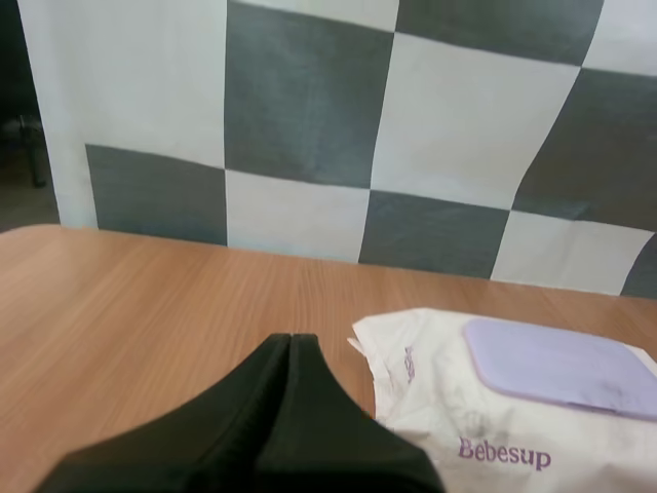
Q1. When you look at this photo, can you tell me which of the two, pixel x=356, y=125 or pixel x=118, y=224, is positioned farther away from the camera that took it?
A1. Pixel x=118, y=224

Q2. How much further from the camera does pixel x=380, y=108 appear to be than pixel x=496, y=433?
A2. About 7.6 inches

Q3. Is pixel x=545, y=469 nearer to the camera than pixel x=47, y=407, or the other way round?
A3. Pixel x=545, y=469

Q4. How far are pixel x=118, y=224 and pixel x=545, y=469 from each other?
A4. About 18.3 inches

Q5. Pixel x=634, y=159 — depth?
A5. About 14.7 inches

